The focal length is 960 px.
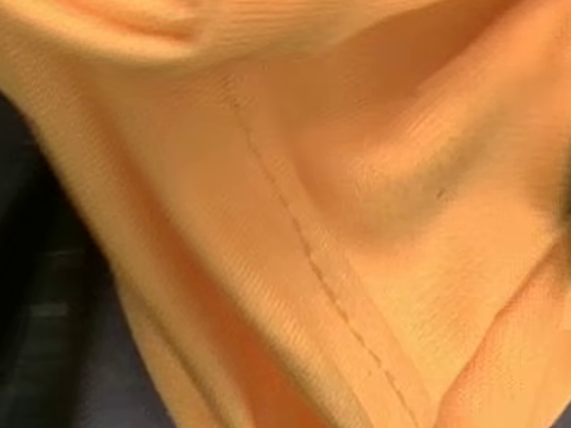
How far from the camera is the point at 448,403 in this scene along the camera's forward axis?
0.126 meters

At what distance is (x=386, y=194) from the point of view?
0.358 feet

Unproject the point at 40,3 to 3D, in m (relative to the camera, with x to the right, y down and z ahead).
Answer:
(-0.021, -0.018, 0.080)

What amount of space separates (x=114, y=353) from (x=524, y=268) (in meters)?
0.055

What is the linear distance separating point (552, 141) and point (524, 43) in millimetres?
13

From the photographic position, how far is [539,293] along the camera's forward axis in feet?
0.426

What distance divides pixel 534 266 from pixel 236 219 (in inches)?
1.77

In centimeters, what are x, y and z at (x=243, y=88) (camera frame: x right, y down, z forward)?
(-0.5, -1.3, 9.9)

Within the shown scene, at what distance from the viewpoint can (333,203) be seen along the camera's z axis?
0.107 m

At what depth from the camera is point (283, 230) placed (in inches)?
4.12

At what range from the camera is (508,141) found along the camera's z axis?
0.114 m

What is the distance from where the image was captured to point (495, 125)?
11.3cm

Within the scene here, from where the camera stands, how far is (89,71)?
9.0 cm

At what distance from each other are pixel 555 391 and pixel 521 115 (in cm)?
4.5

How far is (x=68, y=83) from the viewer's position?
9.0 cm

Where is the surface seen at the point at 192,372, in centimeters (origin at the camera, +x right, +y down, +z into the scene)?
(-1.1, 1.9, 11.2)

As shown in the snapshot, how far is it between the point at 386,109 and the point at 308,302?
0.024 m
